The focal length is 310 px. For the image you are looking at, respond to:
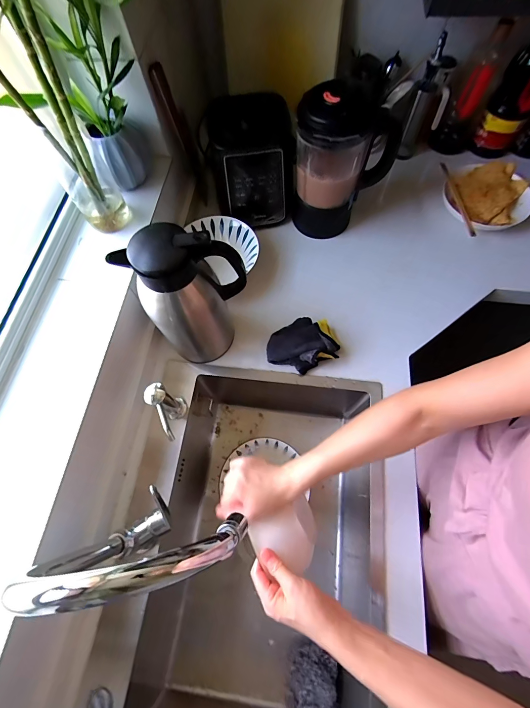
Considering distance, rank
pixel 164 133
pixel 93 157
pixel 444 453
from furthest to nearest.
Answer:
pixel 164 133 → pixel 93 157 → pixel 444 453

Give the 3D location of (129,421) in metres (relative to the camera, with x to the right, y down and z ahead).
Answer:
(-0.276, 0.138, 0.637)

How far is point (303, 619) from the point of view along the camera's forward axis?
1.253 feet

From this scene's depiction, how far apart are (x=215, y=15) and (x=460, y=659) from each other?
142.8cm

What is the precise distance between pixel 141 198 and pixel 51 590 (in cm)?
66.0

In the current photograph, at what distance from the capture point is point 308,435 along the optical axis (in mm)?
821

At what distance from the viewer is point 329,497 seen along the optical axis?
29.20 inches

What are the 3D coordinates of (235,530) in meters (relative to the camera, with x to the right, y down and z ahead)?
(-0.030, 0.182, 0.322)

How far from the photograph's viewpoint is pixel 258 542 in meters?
0.446

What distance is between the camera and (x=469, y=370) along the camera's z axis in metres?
0.373

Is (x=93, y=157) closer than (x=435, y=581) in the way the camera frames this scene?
No

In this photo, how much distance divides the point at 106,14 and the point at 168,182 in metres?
0.273

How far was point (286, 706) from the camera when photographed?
0.588 meters

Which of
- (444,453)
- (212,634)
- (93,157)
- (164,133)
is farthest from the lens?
(212,634)

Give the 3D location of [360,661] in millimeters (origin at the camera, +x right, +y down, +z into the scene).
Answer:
(107, 346, 352)

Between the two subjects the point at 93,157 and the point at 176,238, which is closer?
the point at 176,238

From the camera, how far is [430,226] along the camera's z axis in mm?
729

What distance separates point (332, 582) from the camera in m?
0.682

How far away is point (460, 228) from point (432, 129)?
29.2 centimetres

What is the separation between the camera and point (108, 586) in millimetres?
230

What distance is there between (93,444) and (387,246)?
0.800 m

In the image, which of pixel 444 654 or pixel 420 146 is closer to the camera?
pixel 444 654

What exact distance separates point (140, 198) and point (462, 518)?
0.790m
